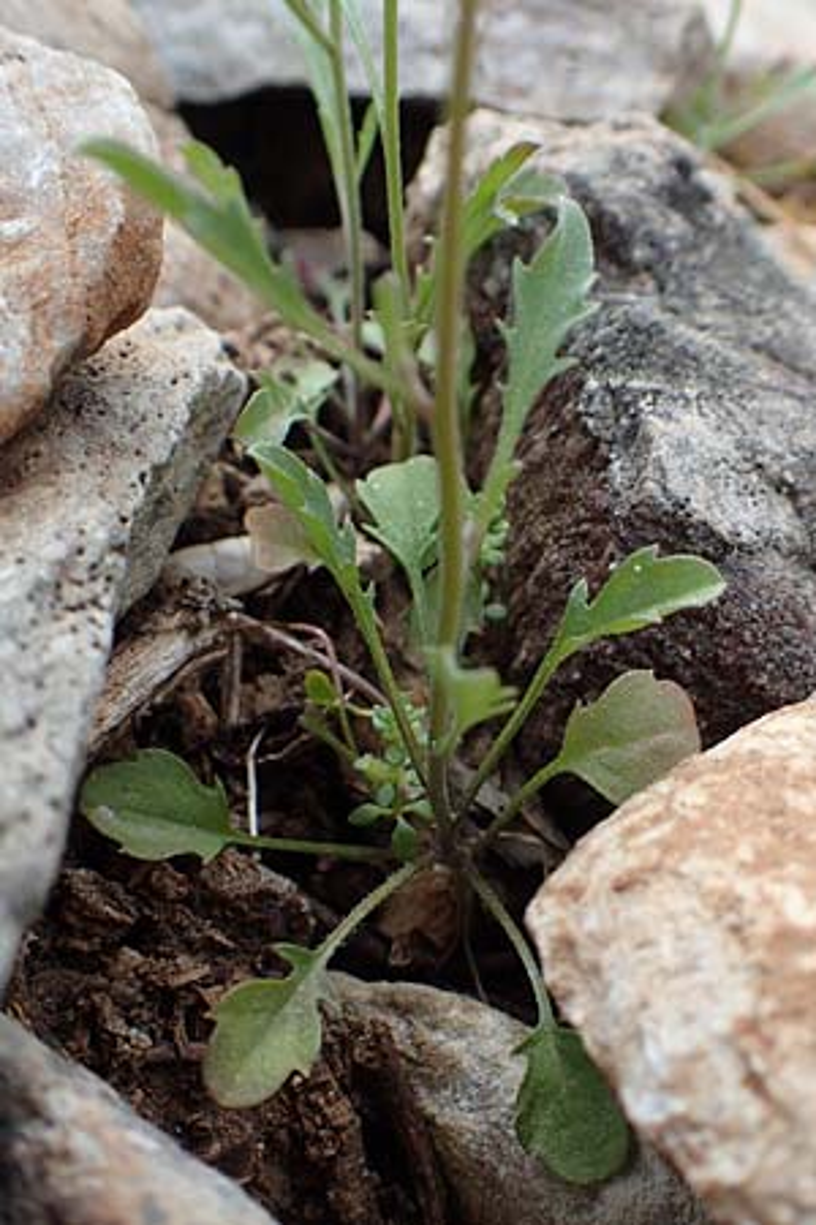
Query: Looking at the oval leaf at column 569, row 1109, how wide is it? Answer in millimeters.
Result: It measures about 10mm.
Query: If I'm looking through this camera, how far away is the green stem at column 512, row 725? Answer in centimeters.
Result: 24.8cm from the camera.
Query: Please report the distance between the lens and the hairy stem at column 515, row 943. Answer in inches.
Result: 10.0in from the camera.
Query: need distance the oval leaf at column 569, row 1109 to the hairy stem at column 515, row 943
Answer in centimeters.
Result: Looks like 2.3cm.
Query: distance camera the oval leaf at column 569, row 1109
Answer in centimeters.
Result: It's 23.6cm away.
